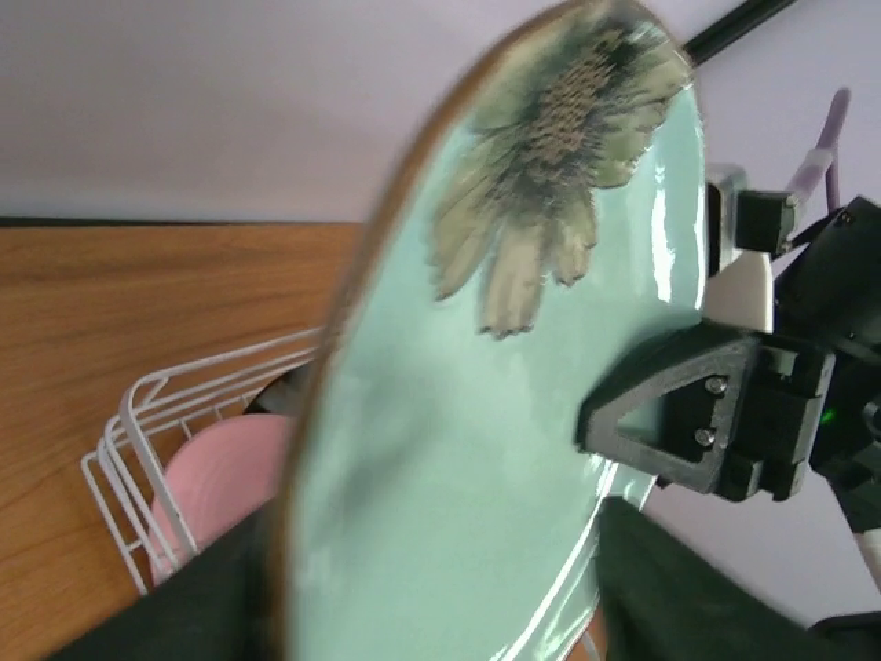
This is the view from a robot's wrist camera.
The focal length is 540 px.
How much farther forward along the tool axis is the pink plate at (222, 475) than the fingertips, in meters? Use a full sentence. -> Moving straight along its axis, the tool tip reaches the level of the pink plate at (222, 475) after 0.180 meters.
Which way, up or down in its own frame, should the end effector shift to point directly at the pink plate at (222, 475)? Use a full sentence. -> In the end effector's frame, pointing straight at the pink plate at (222, 475) requires the gripper to move down.
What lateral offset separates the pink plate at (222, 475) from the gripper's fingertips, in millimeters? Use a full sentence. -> The off-center distance of the pink plate at (222, 475) from the gripper centerline is 130 millimeters to the left.
